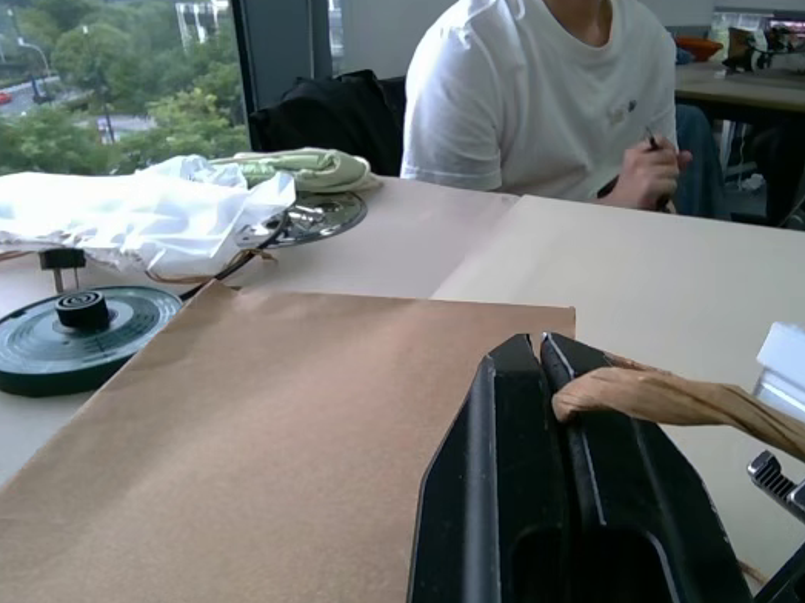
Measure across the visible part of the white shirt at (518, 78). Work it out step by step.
Real size ≈ 38.6 cm
Edge pixels: (409, 69), (673, 92)
Apparent size = √((673 − 409)² + (92 − 69)²) = 265 px
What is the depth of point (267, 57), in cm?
95.6
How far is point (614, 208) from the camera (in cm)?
71.6
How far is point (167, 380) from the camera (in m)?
0.184
